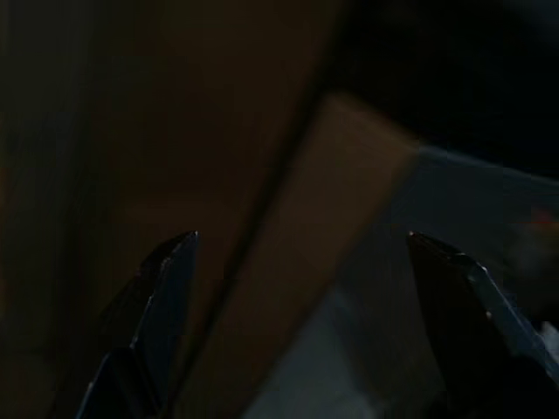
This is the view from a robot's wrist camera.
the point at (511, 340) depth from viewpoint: 64 millimetres.
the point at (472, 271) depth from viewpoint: 79 millimetres.
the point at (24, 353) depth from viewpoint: 826 millimetres.
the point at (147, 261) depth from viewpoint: 84 millimetres.
